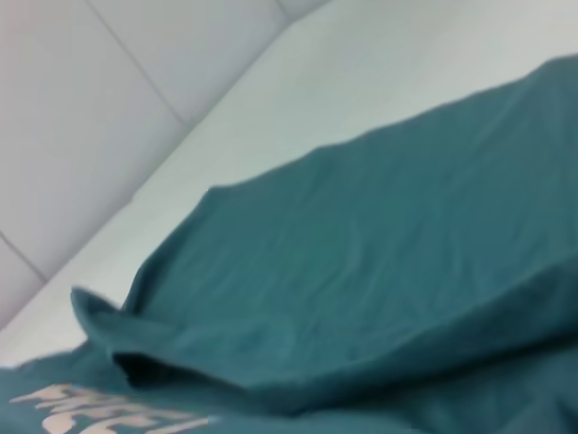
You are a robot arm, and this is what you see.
**Question:** Of the spot at pixel column 347, row 142 and the shirt at column 383, row 273, which sits deeper in the scene?
**Answer:** spot at pixel column 347, row 142

**Question:** How far does the spot at pixel column 0, row 5 lie from the point of view of this shot (metres)? Just the number.
**Answer:** 1.016

**Question:** What depth would a depth sensor at the camera report for the spot at pixel column 117, row 149 (metres)? Just the number.
**Answer:** 1.130

**Question:** Would the spot at pixel column 368, row 190 be farther from the viewpoint than the spot at pixel column 488, row 271? Write 1 for yes and 0 for no.
**Answer:** 1

